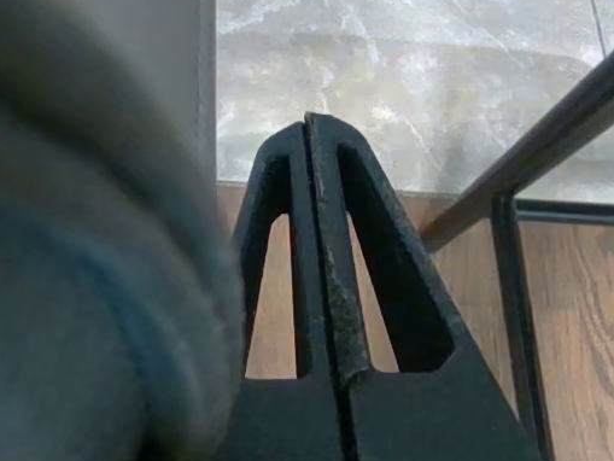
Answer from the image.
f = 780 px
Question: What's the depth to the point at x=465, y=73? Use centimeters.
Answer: Its depth is about 101.1cm.

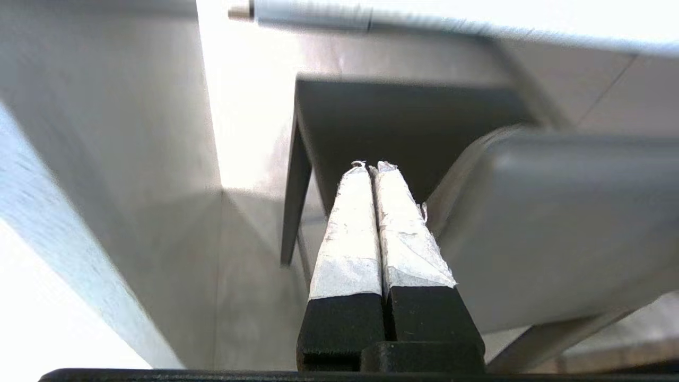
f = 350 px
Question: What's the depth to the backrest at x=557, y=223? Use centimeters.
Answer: Its depth is about 18.6cm.

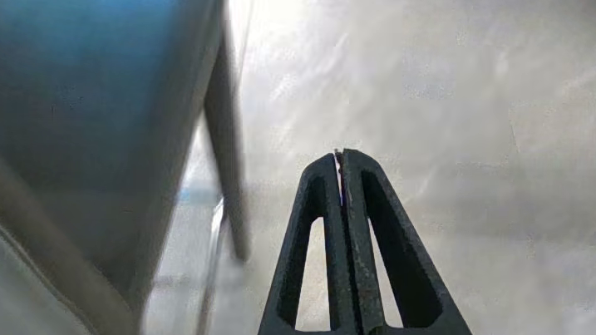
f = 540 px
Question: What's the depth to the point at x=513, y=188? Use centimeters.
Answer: Its depth is about 109.1cm.

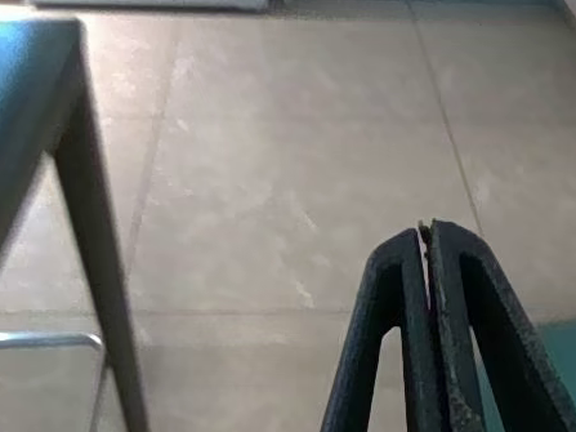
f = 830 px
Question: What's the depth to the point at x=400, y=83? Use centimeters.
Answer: Its depth is about 192.7cm.

